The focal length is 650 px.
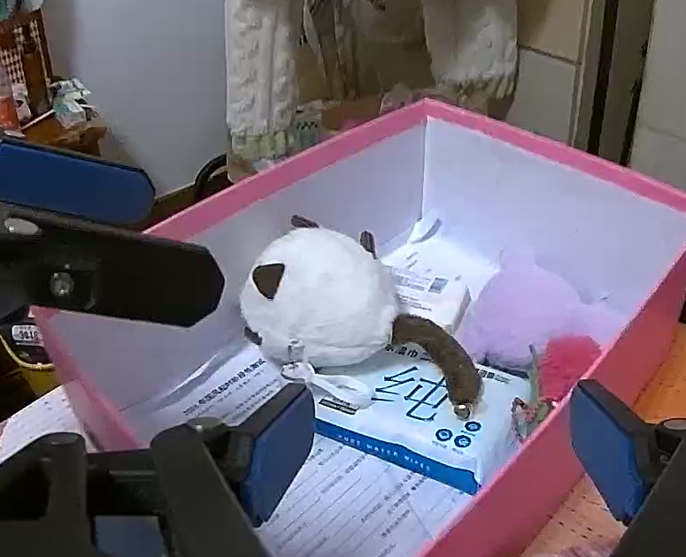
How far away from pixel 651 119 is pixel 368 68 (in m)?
0.723

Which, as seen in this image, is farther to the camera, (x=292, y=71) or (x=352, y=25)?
(x=352, y=25)

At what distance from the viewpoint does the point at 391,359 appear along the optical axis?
0.367 meters

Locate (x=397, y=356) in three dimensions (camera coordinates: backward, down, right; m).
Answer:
(-0.368, 0.044, 0.030)

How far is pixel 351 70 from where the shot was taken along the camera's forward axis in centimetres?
152.8

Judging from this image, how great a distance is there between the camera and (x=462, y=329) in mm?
380

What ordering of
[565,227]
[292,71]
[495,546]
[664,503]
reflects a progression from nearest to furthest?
[664,503]
[495,546]
[565,227]
[292,71]

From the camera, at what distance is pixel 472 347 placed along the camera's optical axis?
0.365 metres

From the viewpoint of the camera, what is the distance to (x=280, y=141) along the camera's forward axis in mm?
1076

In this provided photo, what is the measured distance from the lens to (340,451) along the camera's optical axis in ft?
1.100

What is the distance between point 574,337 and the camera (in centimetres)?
31.8

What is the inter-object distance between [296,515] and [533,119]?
3.779 ft

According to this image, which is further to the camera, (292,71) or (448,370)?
(292,71)

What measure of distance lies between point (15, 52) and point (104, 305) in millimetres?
1193

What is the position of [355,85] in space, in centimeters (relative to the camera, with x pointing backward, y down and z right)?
(-153.0, -45.9, 2.3)

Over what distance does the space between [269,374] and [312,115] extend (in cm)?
94.4

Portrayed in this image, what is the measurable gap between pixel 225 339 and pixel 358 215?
0.117 m

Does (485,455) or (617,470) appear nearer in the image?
(617,470)

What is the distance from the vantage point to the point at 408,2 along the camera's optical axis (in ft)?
4.260

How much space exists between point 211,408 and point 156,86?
132.2 cm

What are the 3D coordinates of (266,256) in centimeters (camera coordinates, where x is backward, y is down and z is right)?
(-35.5, -1.1, -4.1)

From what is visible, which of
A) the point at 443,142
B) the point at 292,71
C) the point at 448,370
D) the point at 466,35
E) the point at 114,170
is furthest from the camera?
the point at 466,35

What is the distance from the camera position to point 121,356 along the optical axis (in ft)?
1.069
